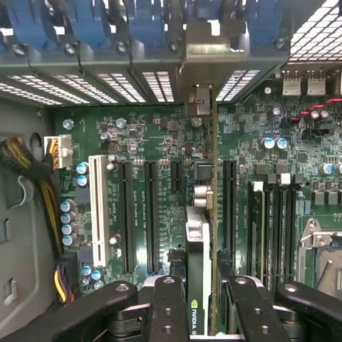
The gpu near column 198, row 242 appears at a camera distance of 0.130m.
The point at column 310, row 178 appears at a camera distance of 0.217m.
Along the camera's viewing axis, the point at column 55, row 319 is 0.081m out.
